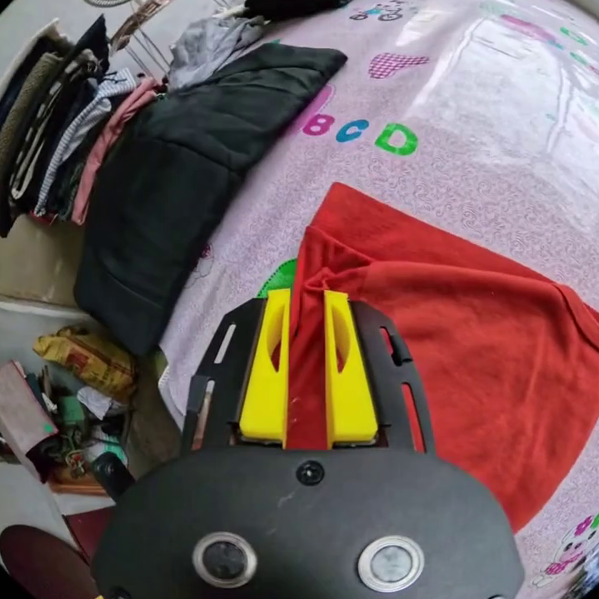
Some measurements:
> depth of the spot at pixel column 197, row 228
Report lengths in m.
0.279 m
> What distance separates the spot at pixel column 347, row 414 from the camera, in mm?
64 mm
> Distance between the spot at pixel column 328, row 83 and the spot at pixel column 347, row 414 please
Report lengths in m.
0.414 m
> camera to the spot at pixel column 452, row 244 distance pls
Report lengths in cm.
16.4 cm
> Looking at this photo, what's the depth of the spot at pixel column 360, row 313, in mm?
100 mm
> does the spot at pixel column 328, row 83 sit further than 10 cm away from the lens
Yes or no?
yes
